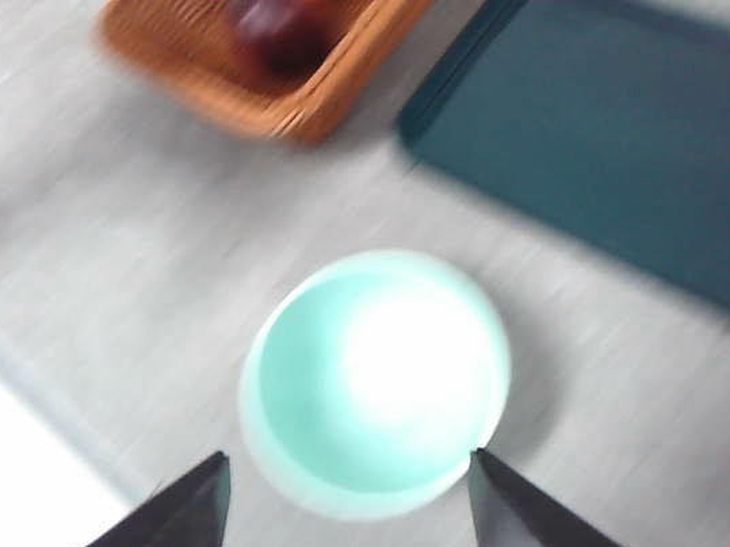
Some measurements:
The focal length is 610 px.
1. Which side of the wicker basket at (x=176, y=39) are the jaws on in the picture, left or right?
right
2. To bring the teal bowl at (x=374, y=378) to the wicker basket at (x=176, y=39), is the motion to the right or to the left in the image?
left
3. is the wicker basket at (x=176, y=39) down or up from the teal bowl at (x=374, y=378) in the photo? one word answer
up
4. Determine whether a 43 centimeters forward translation of the gripper moves the fingertips beyond the point level with the teal bowl at (x=374, y=378).
yes
